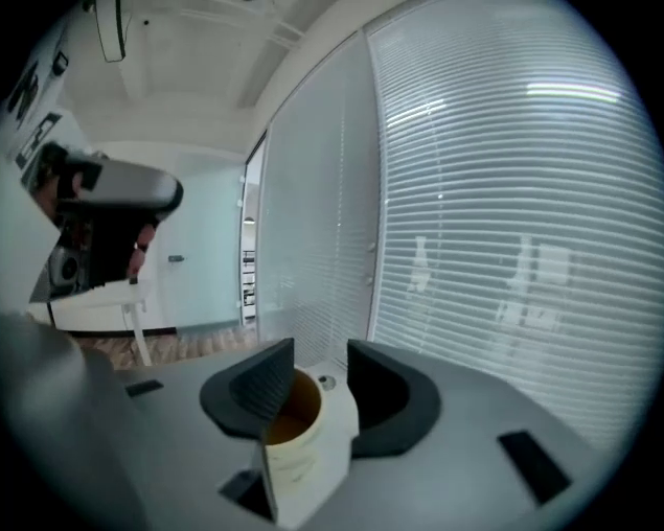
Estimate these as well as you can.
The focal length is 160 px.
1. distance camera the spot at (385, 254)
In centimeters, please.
43.5
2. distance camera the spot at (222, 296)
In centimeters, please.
178.7
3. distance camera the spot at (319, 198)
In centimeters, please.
62.9
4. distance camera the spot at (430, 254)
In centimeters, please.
34.5
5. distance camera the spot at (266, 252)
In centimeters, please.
107.1
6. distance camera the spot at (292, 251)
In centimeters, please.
79.7
